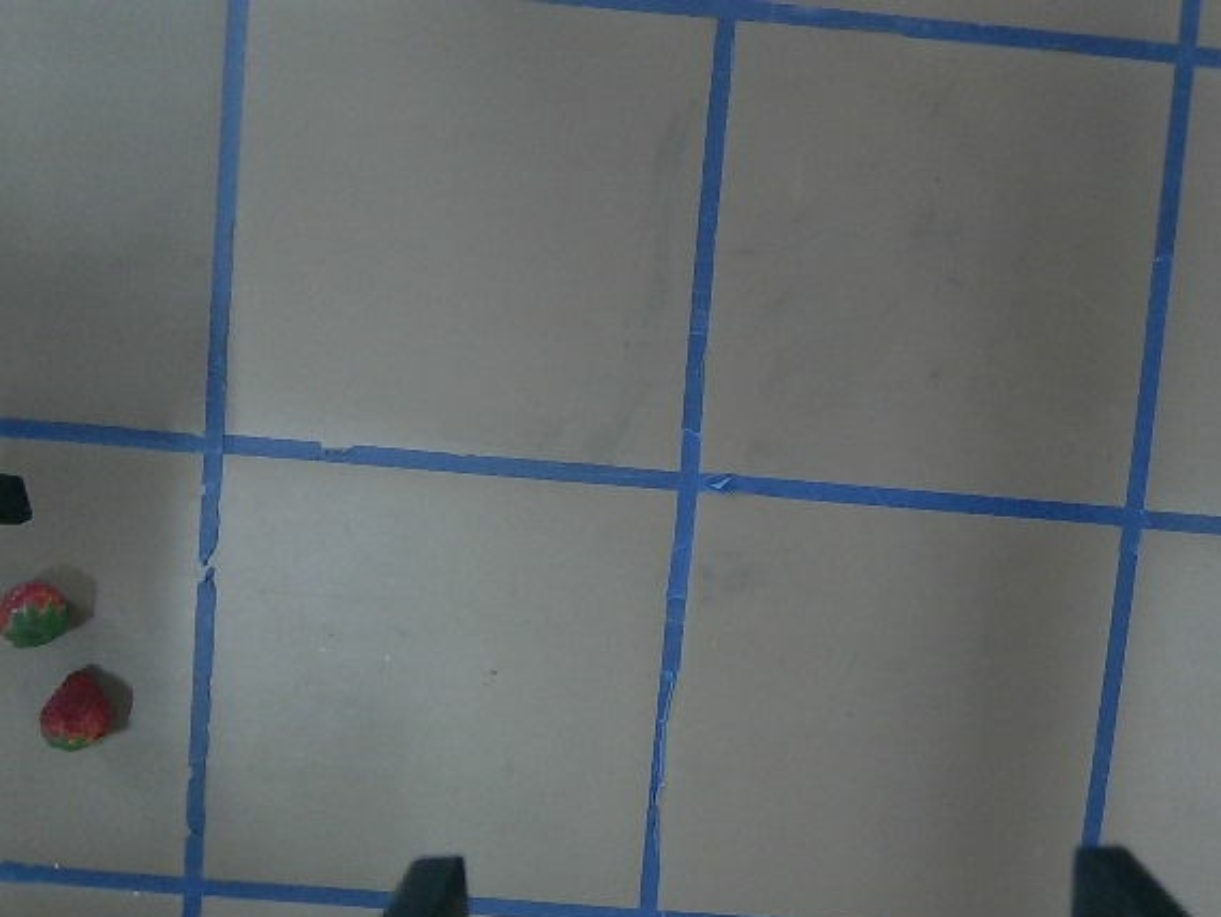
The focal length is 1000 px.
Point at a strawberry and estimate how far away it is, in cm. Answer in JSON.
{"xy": [35, 615], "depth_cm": 49.3}
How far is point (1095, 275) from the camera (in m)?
0.514
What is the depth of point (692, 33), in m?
0.496
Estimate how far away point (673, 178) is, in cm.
50.3
